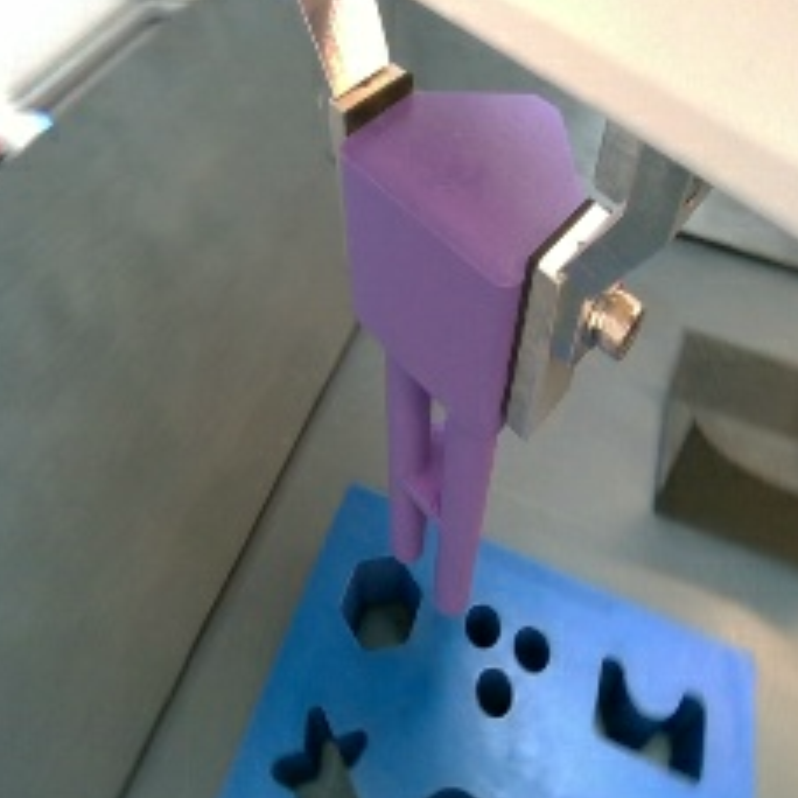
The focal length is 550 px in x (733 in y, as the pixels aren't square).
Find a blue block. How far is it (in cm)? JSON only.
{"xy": [568, 764], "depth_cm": 25.6}
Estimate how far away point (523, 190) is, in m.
0.130
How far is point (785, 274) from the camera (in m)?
0.481
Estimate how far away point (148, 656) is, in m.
0.312
